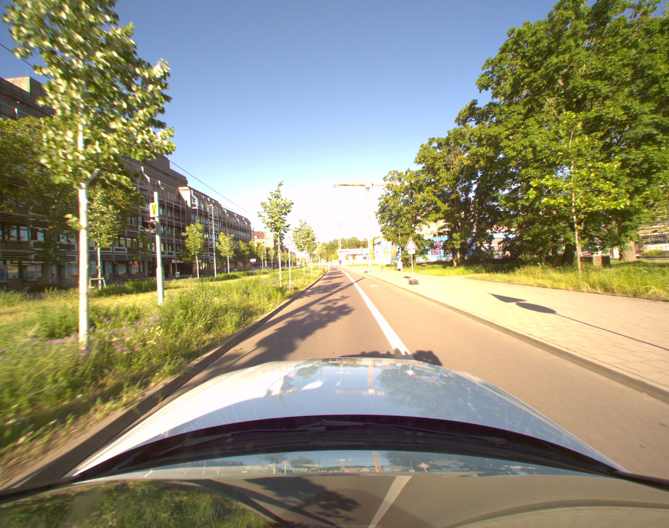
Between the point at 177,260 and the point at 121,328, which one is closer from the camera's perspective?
the point at 121,328

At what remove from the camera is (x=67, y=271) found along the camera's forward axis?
3325cm

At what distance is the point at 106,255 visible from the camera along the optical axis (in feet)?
123

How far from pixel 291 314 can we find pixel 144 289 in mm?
13654

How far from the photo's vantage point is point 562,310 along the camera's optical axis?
6.42 metres

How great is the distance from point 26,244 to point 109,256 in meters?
9.38

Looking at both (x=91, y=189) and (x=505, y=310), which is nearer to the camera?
(x=91, y=189)

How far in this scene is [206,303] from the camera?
5.70 meters

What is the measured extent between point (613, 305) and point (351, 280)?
53.8 feet

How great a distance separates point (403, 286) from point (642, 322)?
10144 mm

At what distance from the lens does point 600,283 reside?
8.98m

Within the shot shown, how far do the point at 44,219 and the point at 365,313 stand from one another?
1556 inches

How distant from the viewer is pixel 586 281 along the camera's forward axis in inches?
408

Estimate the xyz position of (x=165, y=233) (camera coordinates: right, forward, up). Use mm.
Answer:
(-37404, 53853, 6169)

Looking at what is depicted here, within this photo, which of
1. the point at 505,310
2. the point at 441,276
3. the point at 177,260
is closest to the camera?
the point at 505,310

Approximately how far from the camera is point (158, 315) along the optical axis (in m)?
5.52

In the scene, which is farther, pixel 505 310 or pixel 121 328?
pixel 505 310

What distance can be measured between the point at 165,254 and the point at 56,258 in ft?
96.1

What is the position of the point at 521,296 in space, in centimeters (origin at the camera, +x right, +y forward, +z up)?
(640, 880, -119)

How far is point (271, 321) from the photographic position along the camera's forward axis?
6678 mm

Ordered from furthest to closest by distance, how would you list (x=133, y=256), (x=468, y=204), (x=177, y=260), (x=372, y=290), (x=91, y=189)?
(x=177, y=260)
(x=133, y=256)
(x=468, y=204)
(x=372, y=290)
(x=91, y=189)

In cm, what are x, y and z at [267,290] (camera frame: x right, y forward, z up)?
(-284, 997, -112)

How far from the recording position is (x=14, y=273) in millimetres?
28631
